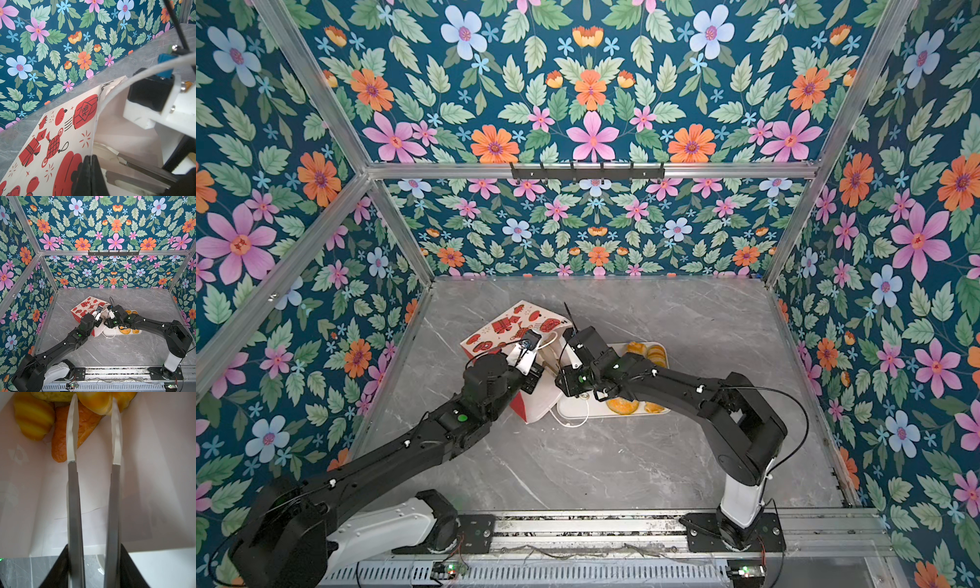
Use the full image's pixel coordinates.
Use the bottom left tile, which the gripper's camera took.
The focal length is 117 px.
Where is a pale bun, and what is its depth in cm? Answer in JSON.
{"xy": [92, 392], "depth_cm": 11.5}
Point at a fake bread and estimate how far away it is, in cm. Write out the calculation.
Position in the image: (32, 417)
Edge pixels: (19, 427), (43, 400)
Span in pixels = sqrt((43 - 19)**2 + (427 - 400)**2) = 36 px
Physical span ~ 4.9 cm
Depth = focal length * physical span / span in pixels = 117 * 4.9 / 36 = 15.9 cm
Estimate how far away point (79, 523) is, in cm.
8.8
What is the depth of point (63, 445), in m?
0.17
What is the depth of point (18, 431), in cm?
17.0
